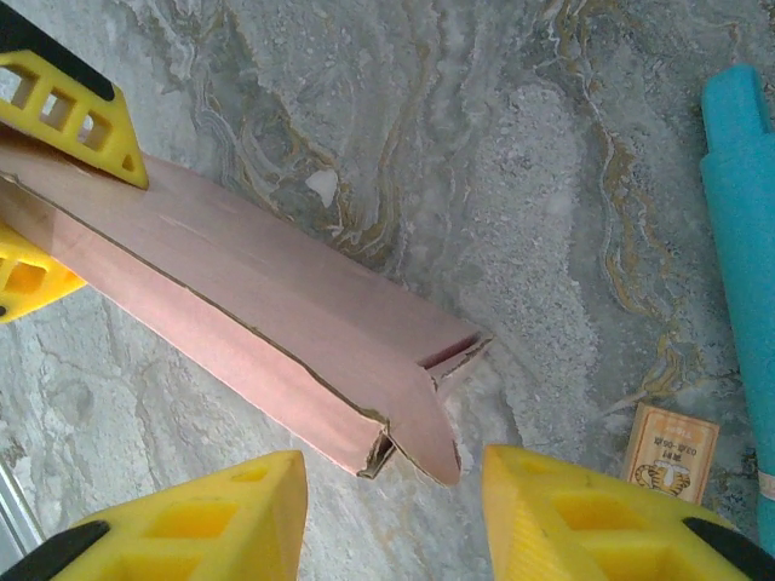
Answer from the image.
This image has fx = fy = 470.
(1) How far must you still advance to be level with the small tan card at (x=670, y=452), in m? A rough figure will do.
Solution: Something like 0.08 m.
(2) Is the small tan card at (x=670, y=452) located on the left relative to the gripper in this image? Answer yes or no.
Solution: No
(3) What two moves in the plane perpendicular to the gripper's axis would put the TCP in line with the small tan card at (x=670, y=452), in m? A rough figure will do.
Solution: The gripper should go 0.12 m right and 0.08 m down.
